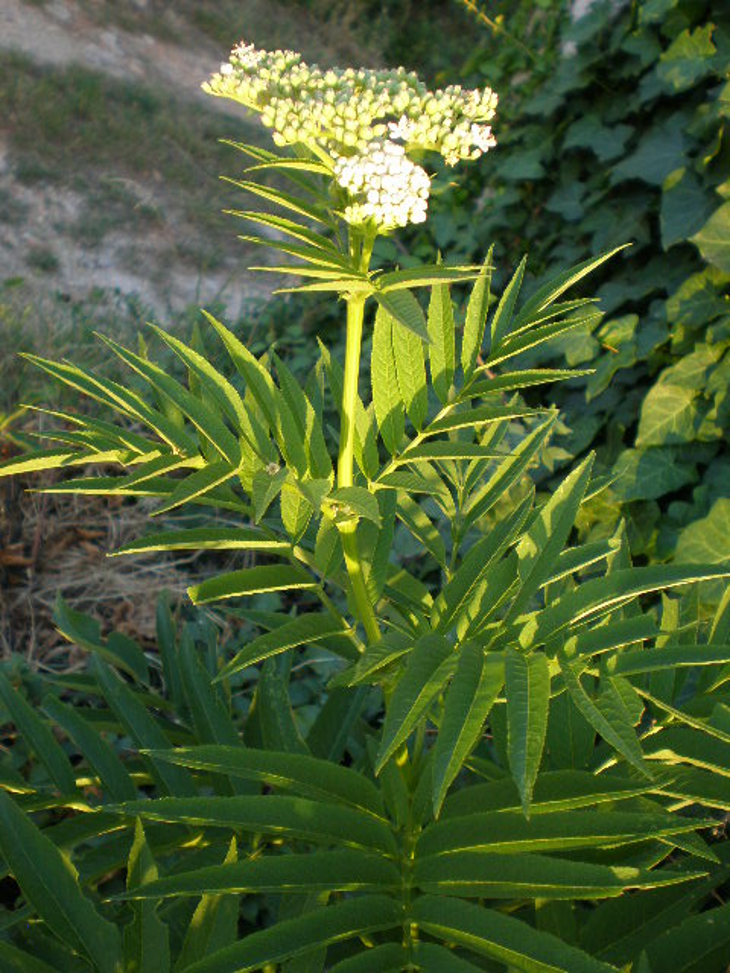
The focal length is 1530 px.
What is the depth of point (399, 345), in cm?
85.7
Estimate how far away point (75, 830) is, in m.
0.902
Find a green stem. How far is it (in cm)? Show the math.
Pixel: (350, 447)
Endpoints: (362, 240), (368, 639)
Apparent size = sqrt((368 - 362)^2 + (639 - 240)^2) = 399 px
Physical size: about 22.0 cm
Depth = focal length * physical size / apparent size = 1530 * 22.0 / 399 = 84.4 cm
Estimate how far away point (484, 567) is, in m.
0.834
